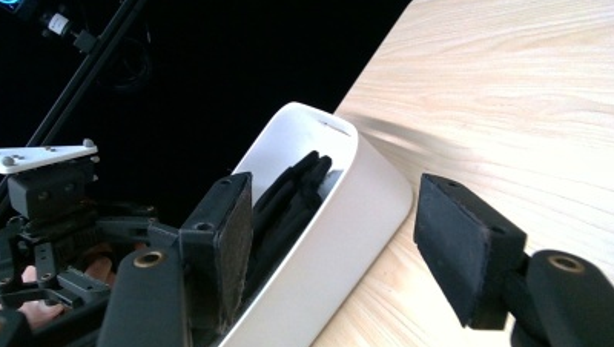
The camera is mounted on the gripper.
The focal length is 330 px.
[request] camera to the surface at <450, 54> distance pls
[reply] about 39 cm
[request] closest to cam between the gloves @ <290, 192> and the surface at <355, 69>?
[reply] the gloves @ <290, 192>
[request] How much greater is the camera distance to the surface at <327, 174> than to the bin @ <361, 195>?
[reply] about 7 cm
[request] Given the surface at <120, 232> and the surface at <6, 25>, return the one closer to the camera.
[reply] the surface at <120, 232>
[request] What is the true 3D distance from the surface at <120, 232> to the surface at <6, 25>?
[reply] about 83 cm
